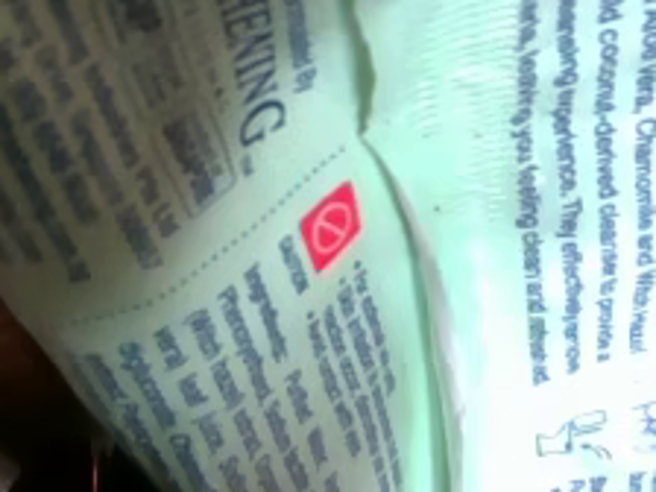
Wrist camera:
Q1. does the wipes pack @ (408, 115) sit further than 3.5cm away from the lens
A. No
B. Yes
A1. B. Yes

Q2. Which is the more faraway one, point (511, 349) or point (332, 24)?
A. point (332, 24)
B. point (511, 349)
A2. B. point (511, 349)

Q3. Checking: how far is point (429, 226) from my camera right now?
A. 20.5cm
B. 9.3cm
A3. B. 9.3cm

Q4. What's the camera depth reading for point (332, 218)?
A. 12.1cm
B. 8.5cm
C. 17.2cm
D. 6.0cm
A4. B. 8.5cm

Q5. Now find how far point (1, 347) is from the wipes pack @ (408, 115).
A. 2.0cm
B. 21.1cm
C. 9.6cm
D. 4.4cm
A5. D. 4.4cm

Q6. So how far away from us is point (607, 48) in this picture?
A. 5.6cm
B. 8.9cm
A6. B. 8.9cm

